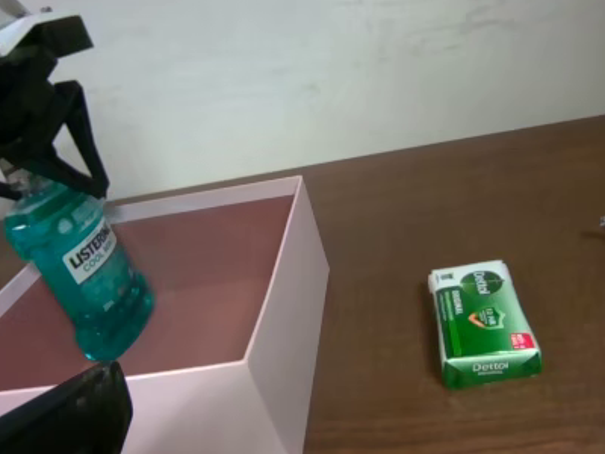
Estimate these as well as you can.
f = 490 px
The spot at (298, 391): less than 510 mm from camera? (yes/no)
Yes
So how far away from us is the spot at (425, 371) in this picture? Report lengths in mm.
308 mm
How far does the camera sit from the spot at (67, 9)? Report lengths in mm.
586 mm
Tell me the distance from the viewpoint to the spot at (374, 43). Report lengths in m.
0.56 m
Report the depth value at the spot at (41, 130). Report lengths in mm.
305 mm
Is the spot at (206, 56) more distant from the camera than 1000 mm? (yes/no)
No
